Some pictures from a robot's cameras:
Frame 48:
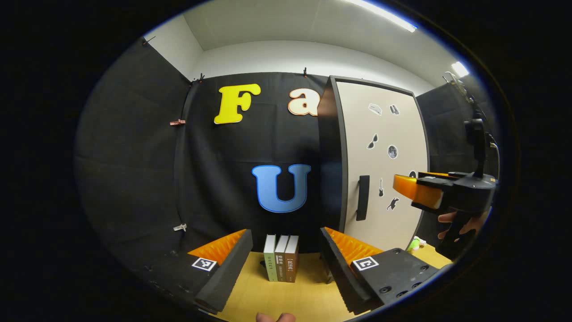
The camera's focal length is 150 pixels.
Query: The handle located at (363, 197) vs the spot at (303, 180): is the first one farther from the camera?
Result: No
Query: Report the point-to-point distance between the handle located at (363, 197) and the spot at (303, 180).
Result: 0.466 metres
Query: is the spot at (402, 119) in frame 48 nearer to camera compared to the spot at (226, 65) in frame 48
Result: Yes
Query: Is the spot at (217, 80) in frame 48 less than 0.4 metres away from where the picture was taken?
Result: No
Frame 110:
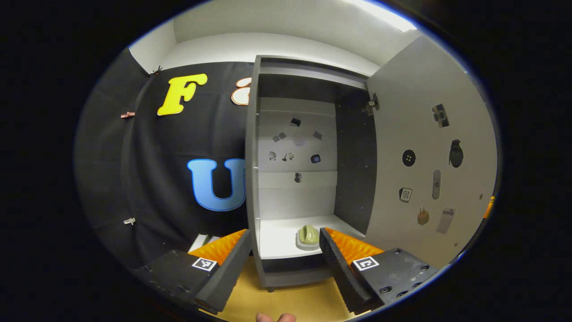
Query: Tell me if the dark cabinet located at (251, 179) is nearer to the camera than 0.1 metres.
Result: No
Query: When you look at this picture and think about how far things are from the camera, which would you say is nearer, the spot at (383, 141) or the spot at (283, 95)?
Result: The spot at (383, 141)
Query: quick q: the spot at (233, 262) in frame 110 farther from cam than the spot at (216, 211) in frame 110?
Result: No
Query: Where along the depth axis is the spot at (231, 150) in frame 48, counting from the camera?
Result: 0.751 metres
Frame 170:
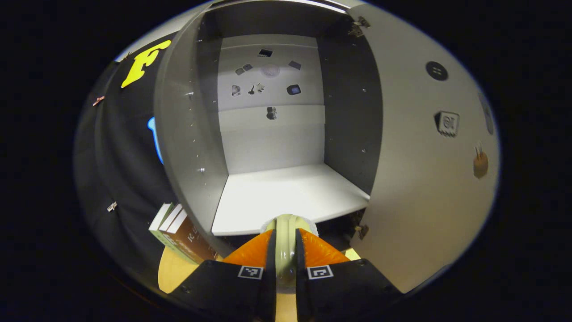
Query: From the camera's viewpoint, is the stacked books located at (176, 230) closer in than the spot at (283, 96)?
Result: Yes
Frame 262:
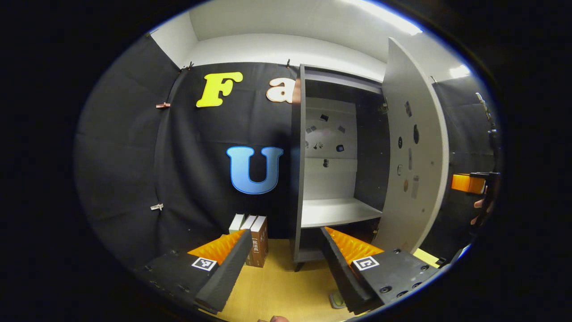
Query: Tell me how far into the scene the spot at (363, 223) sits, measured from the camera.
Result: 0.562 metres
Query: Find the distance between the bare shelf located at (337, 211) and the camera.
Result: 0.535 metres
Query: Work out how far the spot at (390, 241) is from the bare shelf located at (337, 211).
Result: 0.281 metres
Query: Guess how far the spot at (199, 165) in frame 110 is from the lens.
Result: 0.624 metres
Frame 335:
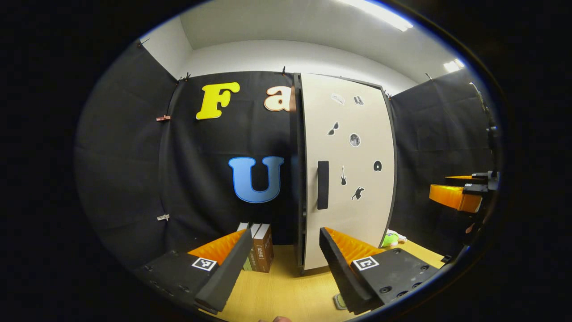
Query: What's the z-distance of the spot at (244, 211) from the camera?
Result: 0.798 metres
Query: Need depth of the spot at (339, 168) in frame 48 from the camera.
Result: 0.397 metres
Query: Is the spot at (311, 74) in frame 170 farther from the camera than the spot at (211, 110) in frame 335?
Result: No
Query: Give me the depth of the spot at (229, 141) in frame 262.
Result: 0.766 metres
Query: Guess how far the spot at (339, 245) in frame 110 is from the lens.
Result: 0.099 metres
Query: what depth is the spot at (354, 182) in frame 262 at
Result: 0.730 metres
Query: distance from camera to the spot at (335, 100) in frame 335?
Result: 0.406 metres
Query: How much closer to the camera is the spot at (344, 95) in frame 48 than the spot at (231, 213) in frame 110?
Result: 0.295 metres
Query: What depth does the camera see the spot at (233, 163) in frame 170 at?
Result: 0.461 metres
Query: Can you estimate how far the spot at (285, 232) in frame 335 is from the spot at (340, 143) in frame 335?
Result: 0.725 metres
